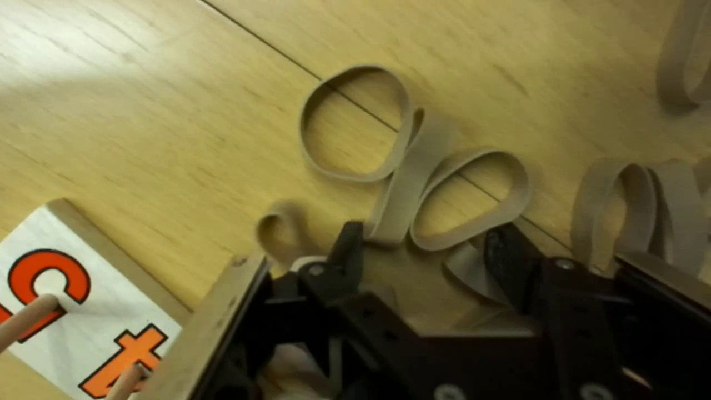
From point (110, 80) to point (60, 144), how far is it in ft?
0.098

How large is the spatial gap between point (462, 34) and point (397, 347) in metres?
0.114

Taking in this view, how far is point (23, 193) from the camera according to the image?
0.148 meters

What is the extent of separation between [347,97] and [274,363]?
114 millimetres

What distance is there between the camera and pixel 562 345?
0.263 feet

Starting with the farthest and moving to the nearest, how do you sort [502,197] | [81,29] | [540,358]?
1. [502,197]
2. [81,29]
3. [540,358]

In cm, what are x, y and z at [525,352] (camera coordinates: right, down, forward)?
(3.7, 3.3, 8.8)

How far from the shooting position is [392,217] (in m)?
0.156

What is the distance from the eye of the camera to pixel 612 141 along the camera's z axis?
0.161 meters

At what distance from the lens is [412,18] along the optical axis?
0.470 ft

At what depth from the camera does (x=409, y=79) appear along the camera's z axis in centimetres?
14.9

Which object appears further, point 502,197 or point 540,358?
point 502,197

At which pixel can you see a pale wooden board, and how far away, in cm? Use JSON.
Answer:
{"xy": [100, 309], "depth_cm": 15.0}

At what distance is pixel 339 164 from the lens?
0.155m

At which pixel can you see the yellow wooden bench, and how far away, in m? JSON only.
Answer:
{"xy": [150, 121], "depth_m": 0.145}

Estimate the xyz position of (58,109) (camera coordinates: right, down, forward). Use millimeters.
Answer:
(-103, -31, 142)

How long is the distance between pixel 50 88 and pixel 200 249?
7.5 cm

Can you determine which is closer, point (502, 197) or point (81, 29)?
point (81, 29)

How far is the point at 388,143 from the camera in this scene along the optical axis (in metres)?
0.154
